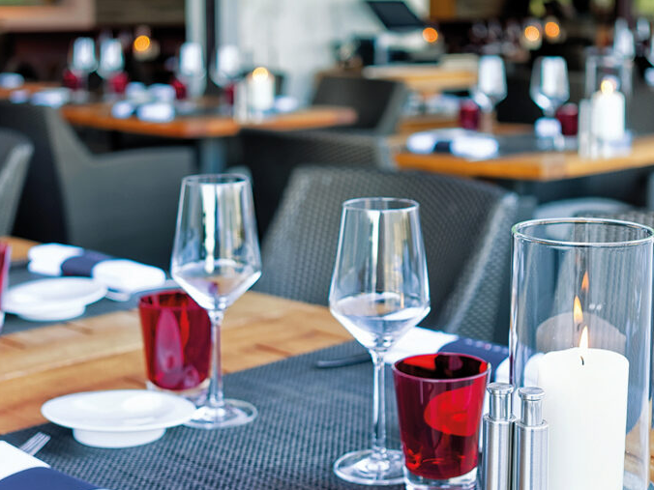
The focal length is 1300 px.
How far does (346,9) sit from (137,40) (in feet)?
4.87

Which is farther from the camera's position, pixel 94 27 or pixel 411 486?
pixel 94 27

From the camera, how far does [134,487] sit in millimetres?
1191

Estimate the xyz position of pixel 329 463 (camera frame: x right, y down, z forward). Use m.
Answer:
(0.00, 0.21, 1.25)

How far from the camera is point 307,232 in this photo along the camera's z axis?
233 cm

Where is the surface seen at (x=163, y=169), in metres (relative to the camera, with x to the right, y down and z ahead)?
(-0.58, -0.27, 4.64)

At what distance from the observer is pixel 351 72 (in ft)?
26.2

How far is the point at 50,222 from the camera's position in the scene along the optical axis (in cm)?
439

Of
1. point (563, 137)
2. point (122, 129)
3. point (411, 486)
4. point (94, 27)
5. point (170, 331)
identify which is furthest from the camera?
point (94, 27)

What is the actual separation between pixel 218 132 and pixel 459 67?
4.21 metres

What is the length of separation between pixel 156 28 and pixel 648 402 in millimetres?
11711

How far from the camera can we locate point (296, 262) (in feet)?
7.62

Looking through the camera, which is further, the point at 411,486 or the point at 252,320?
the point at 252,320

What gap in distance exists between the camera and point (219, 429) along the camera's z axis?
1.35 m

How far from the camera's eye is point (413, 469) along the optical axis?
1163mm

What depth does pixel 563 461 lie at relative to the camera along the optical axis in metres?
0.96

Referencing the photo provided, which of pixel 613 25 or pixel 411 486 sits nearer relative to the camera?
pixel 411 486

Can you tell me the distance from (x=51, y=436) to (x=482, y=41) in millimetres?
10100

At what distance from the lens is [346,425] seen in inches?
53.4

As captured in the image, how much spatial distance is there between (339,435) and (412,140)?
268 centimetres

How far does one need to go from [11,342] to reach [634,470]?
948mm

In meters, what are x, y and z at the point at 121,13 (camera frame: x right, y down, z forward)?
(-1.93, -2.18, 12.19)

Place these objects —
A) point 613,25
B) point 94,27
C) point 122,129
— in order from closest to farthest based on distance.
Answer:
point 122,129 < point 613,25 < point 94,27
